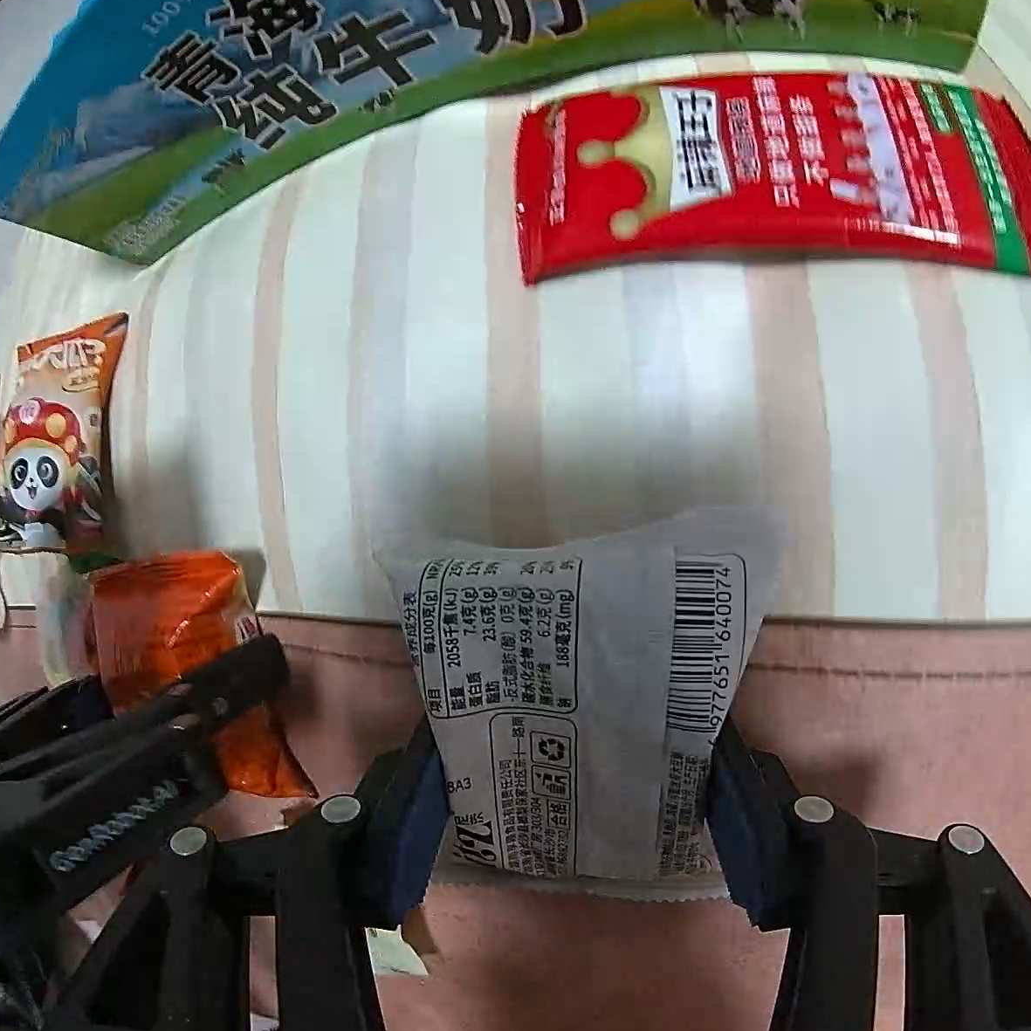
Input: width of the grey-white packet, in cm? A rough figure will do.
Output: 6 cm.
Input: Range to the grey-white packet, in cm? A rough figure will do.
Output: 10 cm.
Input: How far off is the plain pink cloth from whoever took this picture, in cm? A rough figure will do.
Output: 9 cm.
